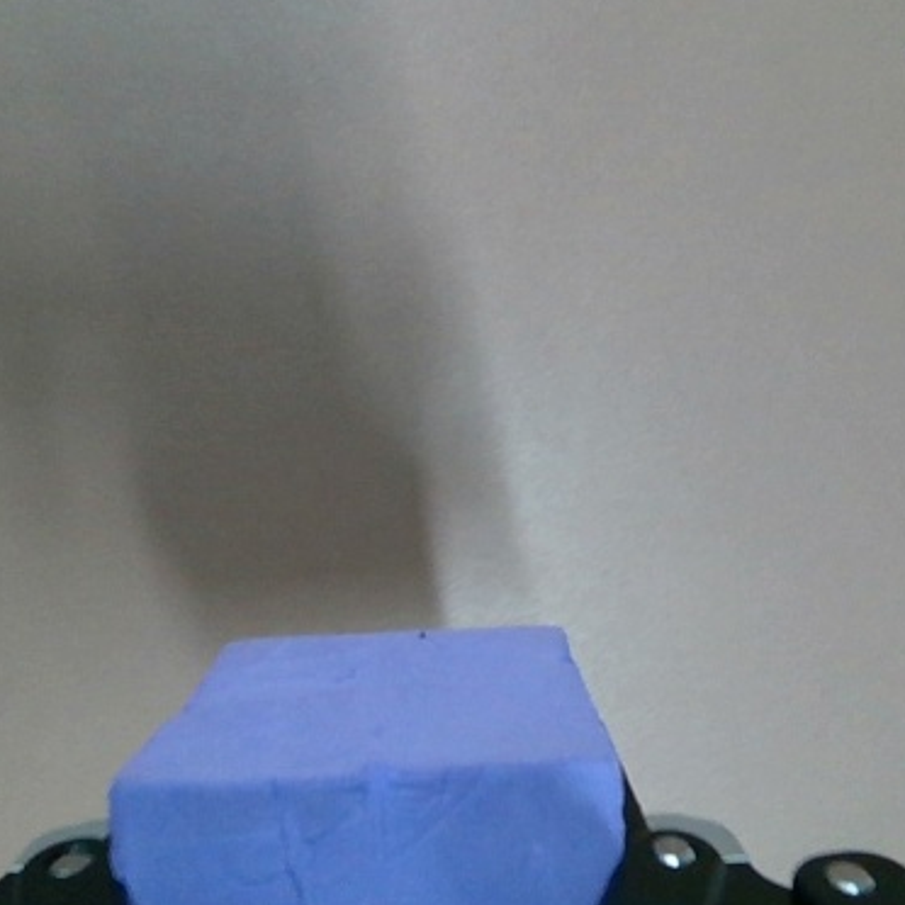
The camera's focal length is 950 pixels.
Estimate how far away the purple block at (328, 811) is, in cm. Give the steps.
True size: about 6.3 cm
Edges: (110, 811), (621, 811)
Size in pixels = 621 - 110 = 511 px
Distance from the camera = focal length * true size / size in pixels = 950 * 6.3 / 511 = 11.7 cm
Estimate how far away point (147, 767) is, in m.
0.12
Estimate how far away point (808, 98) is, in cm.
26.5
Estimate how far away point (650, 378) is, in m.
0.26
